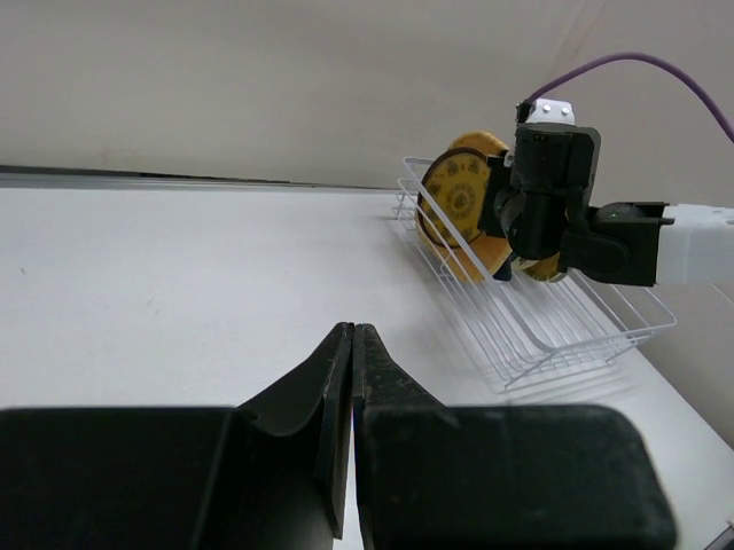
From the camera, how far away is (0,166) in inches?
23.10

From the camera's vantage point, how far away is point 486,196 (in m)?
0.518

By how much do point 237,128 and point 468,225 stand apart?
385 millimetres

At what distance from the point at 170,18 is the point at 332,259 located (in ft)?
1.221

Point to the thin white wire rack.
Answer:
[539,325]

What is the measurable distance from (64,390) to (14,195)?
0.304m

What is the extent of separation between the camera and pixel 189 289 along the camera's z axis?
0.545 metres

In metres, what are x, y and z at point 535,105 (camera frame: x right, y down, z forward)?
(0.169, -0.181, 0.459)

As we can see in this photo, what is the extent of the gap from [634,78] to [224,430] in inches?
38.02

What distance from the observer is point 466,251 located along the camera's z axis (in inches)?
24.63

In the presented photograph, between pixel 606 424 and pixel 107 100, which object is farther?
pixel 107 100

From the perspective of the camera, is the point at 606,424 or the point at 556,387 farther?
the point at 556,387

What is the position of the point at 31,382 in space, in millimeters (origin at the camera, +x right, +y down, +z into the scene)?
(-311, 92, 407)

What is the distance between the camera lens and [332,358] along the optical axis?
0.354 feet

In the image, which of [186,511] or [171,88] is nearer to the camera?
[186,511]

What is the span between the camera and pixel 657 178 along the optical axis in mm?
776

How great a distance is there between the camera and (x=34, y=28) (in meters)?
0.503

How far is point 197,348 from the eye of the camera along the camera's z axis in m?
0.490
